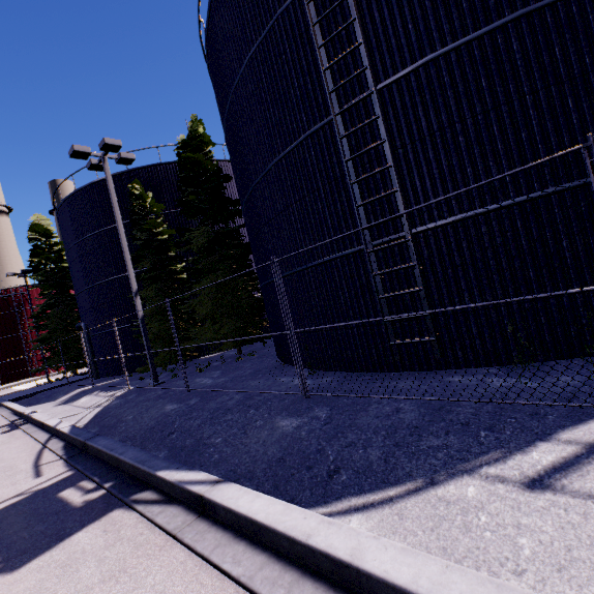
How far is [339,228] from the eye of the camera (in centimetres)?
802

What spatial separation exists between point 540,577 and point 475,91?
23.2 feet

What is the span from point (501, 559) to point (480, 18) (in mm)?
8064

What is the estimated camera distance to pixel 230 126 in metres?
11.6

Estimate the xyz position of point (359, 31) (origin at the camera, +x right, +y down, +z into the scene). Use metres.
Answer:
(1.23, -5.30, 6.62)

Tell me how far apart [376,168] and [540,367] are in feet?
16.2

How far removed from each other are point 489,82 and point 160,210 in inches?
662

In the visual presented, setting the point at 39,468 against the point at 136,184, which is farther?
the point at 136,184

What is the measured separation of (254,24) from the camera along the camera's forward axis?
8939 mm

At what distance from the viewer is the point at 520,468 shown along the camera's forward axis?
3.59 meters

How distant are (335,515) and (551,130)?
6933 mm

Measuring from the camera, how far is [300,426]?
5.81 metres

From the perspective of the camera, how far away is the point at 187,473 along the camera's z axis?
452 cm

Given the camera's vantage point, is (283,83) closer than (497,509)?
No

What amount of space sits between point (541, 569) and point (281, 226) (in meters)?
8.52

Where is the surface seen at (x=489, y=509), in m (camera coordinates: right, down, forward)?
(1.84, 2.03, 3.25)

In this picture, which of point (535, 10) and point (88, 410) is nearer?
point (535, 10)

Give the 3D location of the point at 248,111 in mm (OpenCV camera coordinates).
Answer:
(-1475, -5638, 9960)

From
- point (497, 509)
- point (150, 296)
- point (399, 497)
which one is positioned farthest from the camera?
point (150, 296)

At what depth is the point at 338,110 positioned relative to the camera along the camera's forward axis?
23.7 ft

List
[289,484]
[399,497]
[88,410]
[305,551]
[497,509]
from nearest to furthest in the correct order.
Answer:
1. [305,551]
2. [497,509]
3. [399,497]
4. [289,484]
5. [88,410]

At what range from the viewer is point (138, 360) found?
20.2 meters

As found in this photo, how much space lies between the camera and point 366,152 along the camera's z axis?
729 centimetres
